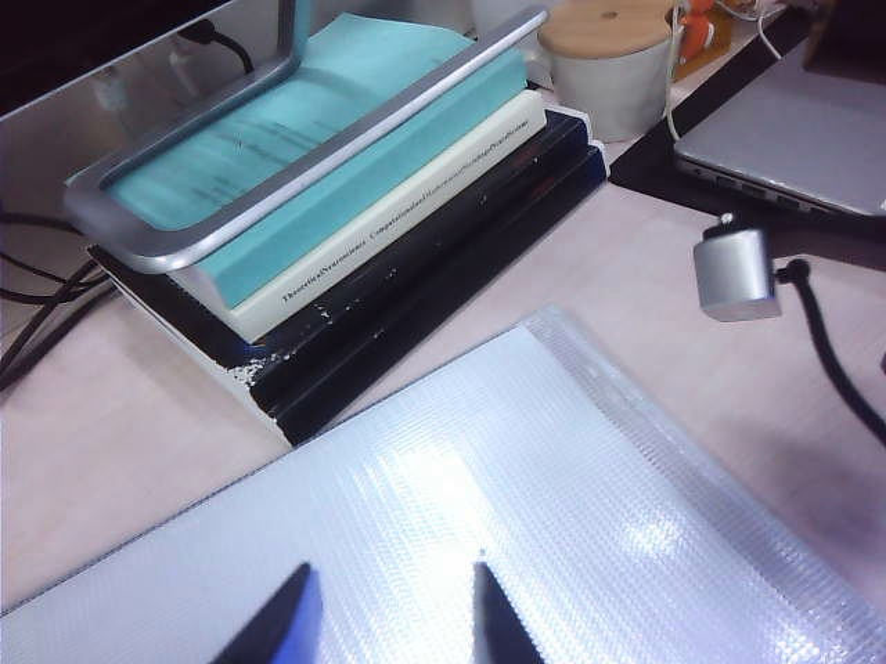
Q1. do i go right to grab the silver laptop?
A. Yes
B. No
A1. A

Q2. How far is the silver laptop from where the picture was taken?
A. 7.4in
B. 1.6in
C. 3.4in
D. 15.9in
A2. D

